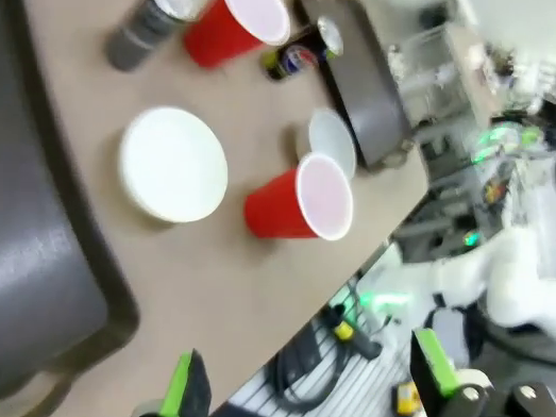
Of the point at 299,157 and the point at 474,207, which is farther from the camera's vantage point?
the point at 474,207

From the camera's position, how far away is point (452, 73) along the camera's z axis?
2.33 meters

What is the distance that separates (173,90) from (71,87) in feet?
0.40

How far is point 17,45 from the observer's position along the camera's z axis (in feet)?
0.91

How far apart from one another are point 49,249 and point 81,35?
21.6cm

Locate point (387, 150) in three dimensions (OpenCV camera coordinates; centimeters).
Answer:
(22.2, -11.7, 75.6)

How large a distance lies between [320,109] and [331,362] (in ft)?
1.69

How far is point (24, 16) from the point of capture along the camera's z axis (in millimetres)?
265

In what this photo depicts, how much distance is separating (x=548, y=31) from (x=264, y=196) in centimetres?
491.8

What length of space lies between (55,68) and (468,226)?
8.415 ft

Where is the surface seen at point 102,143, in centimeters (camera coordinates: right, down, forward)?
(-17.1, -6.3, 34.7)

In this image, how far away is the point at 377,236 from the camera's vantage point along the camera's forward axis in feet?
2.27

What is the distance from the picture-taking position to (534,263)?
2.257 feet

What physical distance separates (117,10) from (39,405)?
39.8 centimetres

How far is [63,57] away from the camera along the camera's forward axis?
0.32 m

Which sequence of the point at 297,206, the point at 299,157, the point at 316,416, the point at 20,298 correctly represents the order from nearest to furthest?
the point at 20,298 → the point at 297,206 → the point at 299,157 → the point at 316,416

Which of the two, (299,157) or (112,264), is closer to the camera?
(112,264)

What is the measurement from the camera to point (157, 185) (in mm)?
339

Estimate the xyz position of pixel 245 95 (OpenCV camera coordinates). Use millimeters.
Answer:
(-44, -150, 494)

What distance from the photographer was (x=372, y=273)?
3.050 feet

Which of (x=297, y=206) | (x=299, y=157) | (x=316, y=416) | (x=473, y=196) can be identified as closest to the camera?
(x=297, y=206)

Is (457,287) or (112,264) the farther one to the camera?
(457,287)

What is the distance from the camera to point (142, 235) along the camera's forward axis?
0.36 metres
